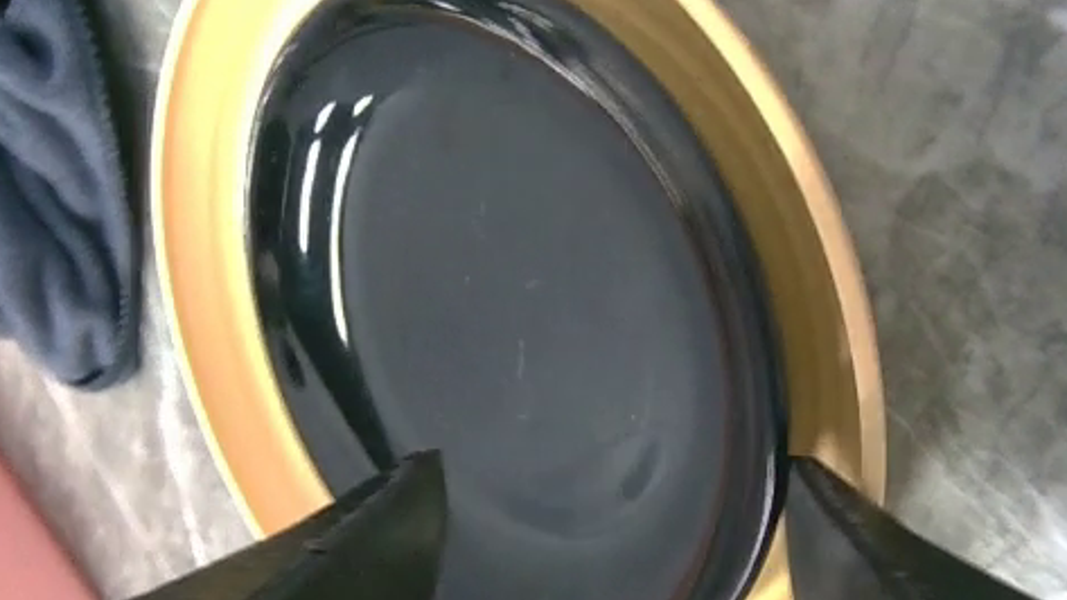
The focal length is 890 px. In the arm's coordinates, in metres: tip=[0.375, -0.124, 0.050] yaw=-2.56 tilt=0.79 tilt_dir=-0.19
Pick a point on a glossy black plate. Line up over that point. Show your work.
Glossy black plate: at (506, 274)
Spot straight below the gripper: (673, 437)
Offset right in the image ≈ -0.041 m
Offset up in the image ≈ 0.025 m
Image right, in the arm's axes = (cos(yaw), sin(yaw)) = (cos(-2.56), sin(-2.56)) = (-0.836, -0.549)
Image up, in the arm's axes = (-sin(yaw), cos(yaw)) = (0.549, -0.836)
Move = offset right × image right + offset up × image up = -0.041 × (-0.836, -0.549) + 0.025 × (0.549, -0.836) = (0.048, 0.002) m
Target = tip + move = (0.375, -0.124) + (0.048, 0.002) = (0.423, -0.122) m
Distance to move = √(0.048² + 0.002²) = 0.048 m
Lined up to begin with (within 0.02 m)? 0.048 ≥ 0.02, so no
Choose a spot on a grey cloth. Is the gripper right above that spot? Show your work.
Grey cloth: at (16, 201)
Spot straight below the gripper: (673, 437)
Offset right in the image ≈ -0.246 m
Offset up in the image ≈ 0.021 m
Image right, in the arm's axes = (cos(yaw), sin(yaw)) = (cos(-2.56), sin(-2.56)) = (-0.836, -0.549)
Image up, in the arm's axes = (-sin(yaw), cos(yaw)) = (0.549, -0.836)
Move = offset right × image right + offset up × image up = -0.246 × (-0.836, -0.549) + 0.021 × (0.549, -0.836) = (0.217, 0.117) m
Target = tip + move = (0.375, -0.124) + (0.217, 0.117) = (0.592, -0.007) m
Distance to move = √(0.217² + 0.117²) = 0.247 m
Lined up (within 0.02 m)? 0.247 ≥ 0.02, so no
